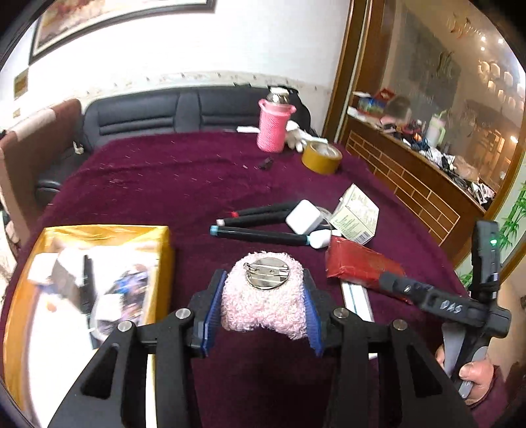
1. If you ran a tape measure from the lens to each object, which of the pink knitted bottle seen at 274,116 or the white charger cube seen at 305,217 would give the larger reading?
The pink knitted bottle.
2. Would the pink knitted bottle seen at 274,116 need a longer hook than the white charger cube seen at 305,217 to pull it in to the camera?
Yes.
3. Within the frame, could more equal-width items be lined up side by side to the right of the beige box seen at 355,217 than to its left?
No.
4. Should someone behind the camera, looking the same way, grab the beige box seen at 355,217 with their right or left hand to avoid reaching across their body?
Right.
